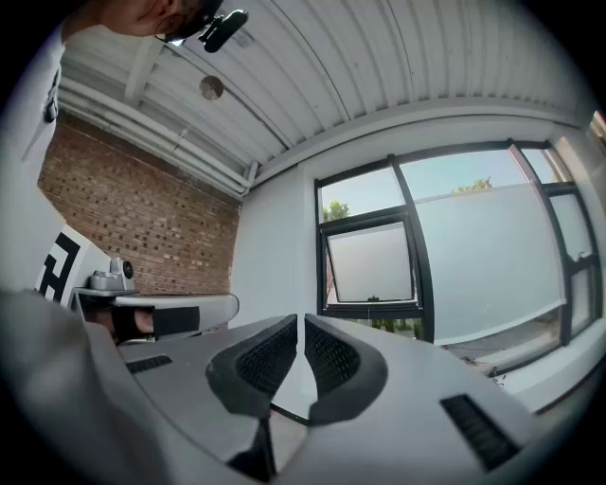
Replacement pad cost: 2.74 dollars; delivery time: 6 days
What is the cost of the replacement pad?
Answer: The replacement pad costs 2.74 dollars.
Give me the depth of the panel at 371,264. In m, please.
Answer: 1.39
Tell me the distance from the viewpoint to the spot at 398,267. In m, please.
Answer: 1.25
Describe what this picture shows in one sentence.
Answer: A fisheye view over a gripper with dark textured fingers shows a room with a brick wall, a white corrugated ceiling and black-framed windows, with part of a person at the left.
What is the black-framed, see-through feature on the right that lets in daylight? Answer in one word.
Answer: Window
the depth at the spot at 323,134 (m)?
Answer: 1.36
At what distance from the camera does the spot at 240,275 appear (m)?
Answer: 1.69
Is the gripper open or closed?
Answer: Nearly closed, with a narrow gap
